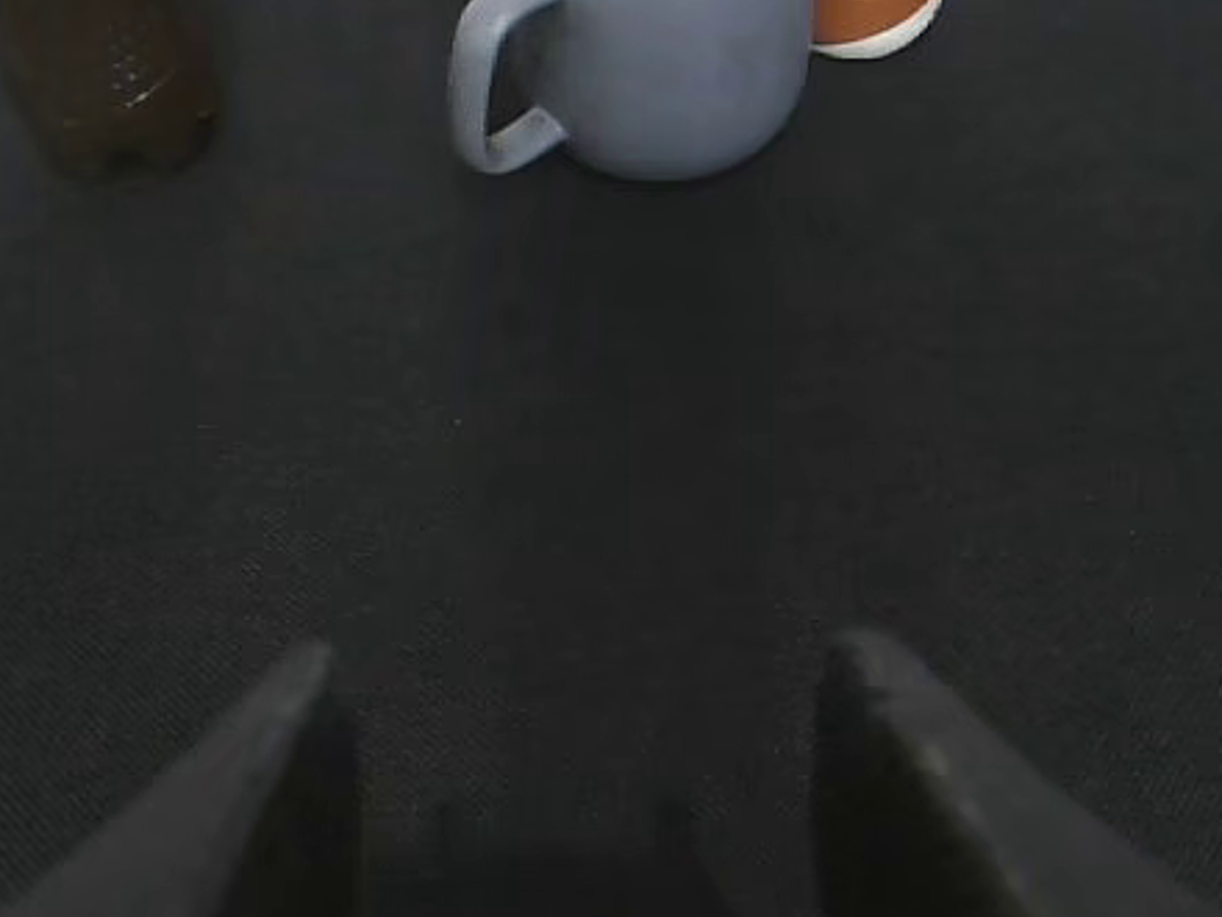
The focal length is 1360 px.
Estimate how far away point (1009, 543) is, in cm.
31.1
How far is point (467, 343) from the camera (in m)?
0.352
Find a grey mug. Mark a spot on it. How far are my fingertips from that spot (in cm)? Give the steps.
Where the fingertips would meet: pixel (590, 744), depth ~ 12.1 cm
Grey mug: pixel (654, 9), depth ~ 34.2 cm
Forward = object depth - fingertip depth = 34.2 - 12.1 = 22.1 cm
Right of the fingertips ~ 1.4 cm
Down from the fingertips ~ -13.8 cm
Straight-line distance = sqrt(forward**2 + right**2 + down**2) = sqrt(22.1**2 + 1.4**2 + (-13.8)**2) = 26.1 cm
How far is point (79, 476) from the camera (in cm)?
33.2
